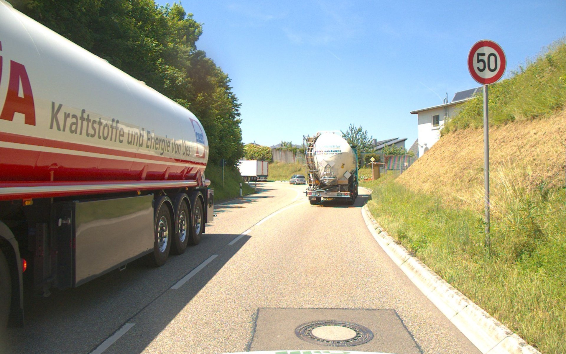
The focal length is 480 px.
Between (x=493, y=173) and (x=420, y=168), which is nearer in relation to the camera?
(x=493, y=173)

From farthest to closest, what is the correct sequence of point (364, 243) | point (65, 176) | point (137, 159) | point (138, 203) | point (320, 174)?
1. point (320, 174)
2. point (364, 243)
3. point (137, 159)
4. point (138, 203)
5. point (65, 176)

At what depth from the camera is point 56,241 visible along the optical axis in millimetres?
5308

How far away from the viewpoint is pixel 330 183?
24.8 m

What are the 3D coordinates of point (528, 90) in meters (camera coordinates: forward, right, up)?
(17.76, 8.99, 2.97)

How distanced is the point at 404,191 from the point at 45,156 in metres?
19.3

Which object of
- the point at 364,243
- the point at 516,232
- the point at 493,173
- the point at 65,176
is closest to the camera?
the point at 65,176

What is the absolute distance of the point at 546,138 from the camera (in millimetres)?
12263

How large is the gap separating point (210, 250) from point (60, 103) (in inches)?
222

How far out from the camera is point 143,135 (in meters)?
7.20

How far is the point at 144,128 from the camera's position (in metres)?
7.33

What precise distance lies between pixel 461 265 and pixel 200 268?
409 cm

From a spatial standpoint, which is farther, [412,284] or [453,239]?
[453,239]

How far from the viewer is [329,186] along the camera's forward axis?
81.6 feet

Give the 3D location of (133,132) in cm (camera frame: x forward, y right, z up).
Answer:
(683, -220, 57)

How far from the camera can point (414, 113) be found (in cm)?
4395

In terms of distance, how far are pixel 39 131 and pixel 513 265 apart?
532 cm

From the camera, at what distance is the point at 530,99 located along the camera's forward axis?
15.2 metres

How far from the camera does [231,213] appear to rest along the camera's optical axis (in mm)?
20006

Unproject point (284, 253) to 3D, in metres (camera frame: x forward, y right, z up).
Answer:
(9.60, -0.06, -1.52)

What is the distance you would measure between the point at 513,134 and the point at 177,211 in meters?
11.9

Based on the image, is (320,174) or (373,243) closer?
(373,243)

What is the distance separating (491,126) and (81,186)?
18483 mm
